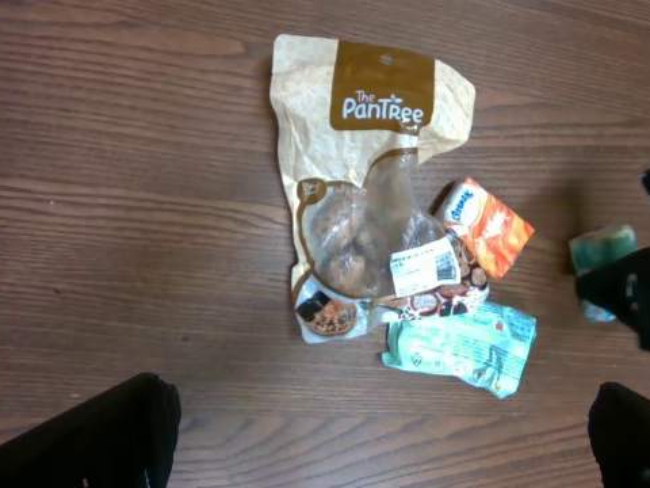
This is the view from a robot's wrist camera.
Q1. A person facing the same way as the camera: which side of the tan Pantree pouch is the orange packet at pixel (x=493, y=231) on for them, right or left?
A1. right

Q2. If the gripper swept sideways toward the light-green packet at pixel (x=469, y=346), which of its sides, left or right, would the gripper reach first, as seen from the camera?
A2. left

Q3. If the orange packet at pixel (x=493, y=231) shifted slightly right in the frame, would the horizontal distance between the orange packet at pixel (x=493, y=231) and the tan Pantree pouch shrink?
A3. no

Q4. Starting a slow upward pan at the bottom of the picture, which would a viewer see before the other: the orange packet at pixel (x=493, y=231) or the tan Pantree pouch?
A4. the orange packet

